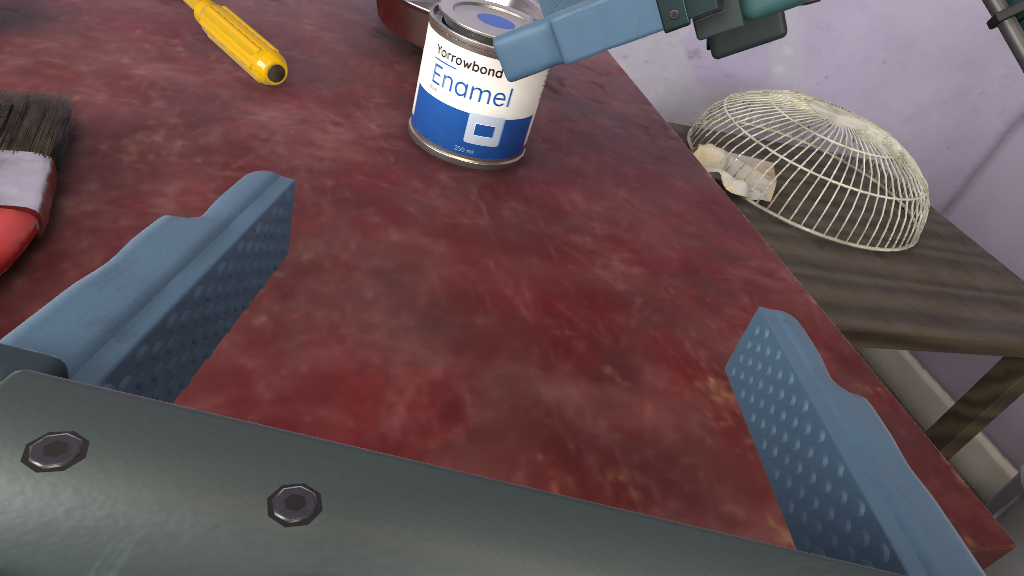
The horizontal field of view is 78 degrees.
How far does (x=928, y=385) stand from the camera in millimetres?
1580

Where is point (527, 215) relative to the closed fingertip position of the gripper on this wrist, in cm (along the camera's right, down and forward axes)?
(0.5, -3.8, 19.6)

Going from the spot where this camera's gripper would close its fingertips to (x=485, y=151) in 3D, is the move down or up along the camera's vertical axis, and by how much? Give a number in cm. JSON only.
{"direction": "up", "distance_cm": 7.7}

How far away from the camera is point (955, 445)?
1.044 meters

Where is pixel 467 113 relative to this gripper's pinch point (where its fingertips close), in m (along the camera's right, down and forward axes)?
(-0.028, -0.094, 0.199)

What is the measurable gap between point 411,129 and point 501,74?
2.80 inches

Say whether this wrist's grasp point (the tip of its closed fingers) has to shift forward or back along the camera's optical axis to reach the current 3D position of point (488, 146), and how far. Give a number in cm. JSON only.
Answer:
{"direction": "forward", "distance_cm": 21.3}

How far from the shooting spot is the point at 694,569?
0.063 m

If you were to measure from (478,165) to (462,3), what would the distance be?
92 mm

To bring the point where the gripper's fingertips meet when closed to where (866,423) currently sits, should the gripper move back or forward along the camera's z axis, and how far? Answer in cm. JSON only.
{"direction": "back", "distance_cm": 3.4}

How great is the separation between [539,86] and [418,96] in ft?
0.230

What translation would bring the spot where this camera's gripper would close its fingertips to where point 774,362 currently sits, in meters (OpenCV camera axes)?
(0.054, 0.018, -0.013)

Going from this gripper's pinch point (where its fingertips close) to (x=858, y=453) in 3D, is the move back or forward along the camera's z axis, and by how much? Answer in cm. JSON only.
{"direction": "back", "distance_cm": 4.2}

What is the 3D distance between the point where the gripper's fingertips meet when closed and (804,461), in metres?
0.070

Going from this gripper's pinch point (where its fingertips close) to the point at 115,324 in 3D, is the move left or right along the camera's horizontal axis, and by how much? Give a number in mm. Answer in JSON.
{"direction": "left", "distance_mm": 57}

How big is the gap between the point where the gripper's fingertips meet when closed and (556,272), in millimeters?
162

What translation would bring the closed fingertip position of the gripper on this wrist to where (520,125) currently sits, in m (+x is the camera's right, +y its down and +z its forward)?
(0.002, -0.092, 0.216)

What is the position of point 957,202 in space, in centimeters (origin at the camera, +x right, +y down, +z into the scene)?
(108.9, -20.9, 156.1)

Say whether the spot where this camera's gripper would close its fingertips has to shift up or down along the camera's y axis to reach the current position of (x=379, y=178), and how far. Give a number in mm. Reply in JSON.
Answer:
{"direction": "up", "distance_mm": 56}

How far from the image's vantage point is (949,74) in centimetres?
132.0
